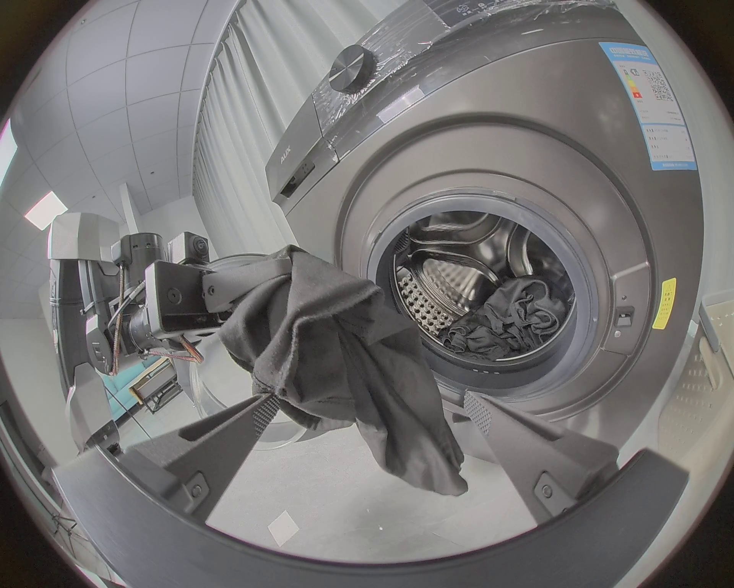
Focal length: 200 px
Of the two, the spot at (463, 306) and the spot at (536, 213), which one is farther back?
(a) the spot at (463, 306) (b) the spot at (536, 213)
a
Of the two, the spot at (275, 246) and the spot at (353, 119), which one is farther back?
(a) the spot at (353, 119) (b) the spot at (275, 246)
b
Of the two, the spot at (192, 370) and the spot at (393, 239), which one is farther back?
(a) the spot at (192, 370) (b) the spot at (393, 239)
a
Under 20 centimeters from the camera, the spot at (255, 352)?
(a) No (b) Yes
b
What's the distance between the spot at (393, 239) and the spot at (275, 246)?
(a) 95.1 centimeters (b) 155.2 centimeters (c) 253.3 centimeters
b
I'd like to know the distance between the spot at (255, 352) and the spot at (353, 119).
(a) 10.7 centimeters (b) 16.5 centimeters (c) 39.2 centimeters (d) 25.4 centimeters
d
